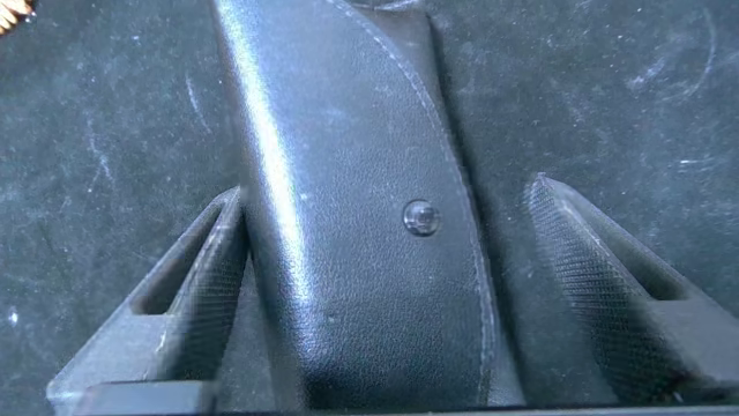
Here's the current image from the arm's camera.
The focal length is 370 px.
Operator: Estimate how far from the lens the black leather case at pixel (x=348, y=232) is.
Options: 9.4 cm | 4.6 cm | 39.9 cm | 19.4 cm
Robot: 9.4 cm
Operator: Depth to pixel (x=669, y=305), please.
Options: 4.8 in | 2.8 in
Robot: 2.8 in
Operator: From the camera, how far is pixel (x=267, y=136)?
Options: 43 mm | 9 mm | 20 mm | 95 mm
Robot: 95 mm
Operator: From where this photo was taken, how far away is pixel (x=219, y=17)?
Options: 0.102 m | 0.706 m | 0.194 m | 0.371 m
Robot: 0.102 m
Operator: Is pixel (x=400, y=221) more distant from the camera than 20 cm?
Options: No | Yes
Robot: No
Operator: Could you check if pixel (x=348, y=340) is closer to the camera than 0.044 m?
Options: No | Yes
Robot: No
